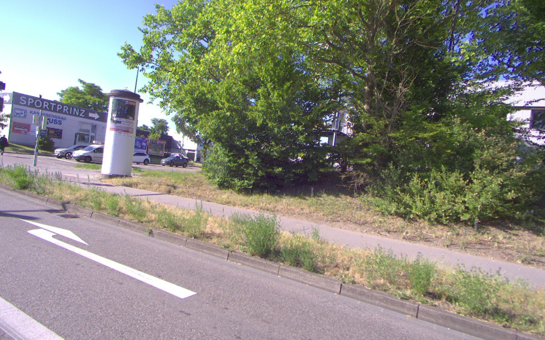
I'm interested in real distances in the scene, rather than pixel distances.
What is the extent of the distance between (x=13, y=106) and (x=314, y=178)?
4319 centimetres

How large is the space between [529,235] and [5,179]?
51.2ft

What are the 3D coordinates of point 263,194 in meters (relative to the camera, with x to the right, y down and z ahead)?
(-0.34, 0.87, 12.02)

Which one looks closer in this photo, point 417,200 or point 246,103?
point 417,200

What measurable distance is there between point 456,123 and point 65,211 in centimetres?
1087

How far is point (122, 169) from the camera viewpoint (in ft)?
50.7

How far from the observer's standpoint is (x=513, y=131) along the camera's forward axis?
11788 millimetres

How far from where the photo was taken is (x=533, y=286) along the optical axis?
224 inches

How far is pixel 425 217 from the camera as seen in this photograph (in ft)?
30.6

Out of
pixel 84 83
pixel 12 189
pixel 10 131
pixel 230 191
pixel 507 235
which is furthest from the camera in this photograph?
pixel 84 83

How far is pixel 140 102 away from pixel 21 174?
6.77 m

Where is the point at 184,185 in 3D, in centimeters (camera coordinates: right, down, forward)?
(-360, 61, 1335)

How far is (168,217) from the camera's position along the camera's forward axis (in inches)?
267

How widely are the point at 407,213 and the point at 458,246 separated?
1.85 m

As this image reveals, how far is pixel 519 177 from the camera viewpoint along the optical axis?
8839 millimetres

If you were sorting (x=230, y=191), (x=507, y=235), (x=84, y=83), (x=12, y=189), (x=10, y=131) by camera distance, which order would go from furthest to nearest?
(x=84, y=83) > (x=10, y=131) > (x=230, y=191) > (x=12, y=189) > (x=507, y=235)

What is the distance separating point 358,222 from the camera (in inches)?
369

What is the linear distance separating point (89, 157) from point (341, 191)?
1098 inches

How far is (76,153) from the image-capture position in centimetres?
3052

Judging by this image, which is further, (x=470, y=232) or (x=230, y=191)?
(x=230, y=191)

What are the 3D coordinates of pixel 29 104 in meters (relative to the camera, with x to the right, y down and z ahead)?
(-30.33, -7.86, 39.93)

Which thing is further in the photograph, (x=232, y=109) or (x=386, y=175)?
(x=232, y=109)

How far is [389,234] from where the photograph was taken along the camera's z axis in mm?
8689
